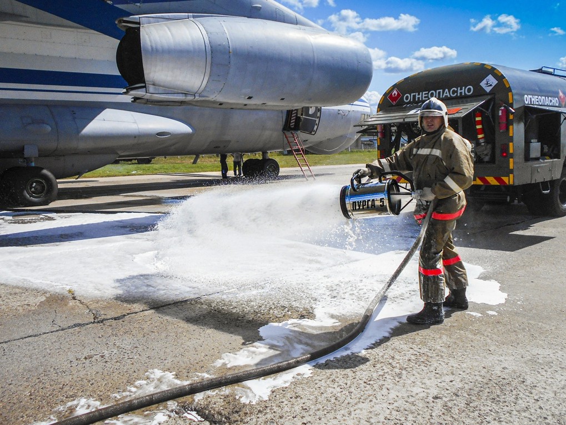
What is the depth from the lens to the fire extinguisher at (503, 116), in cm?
790.2
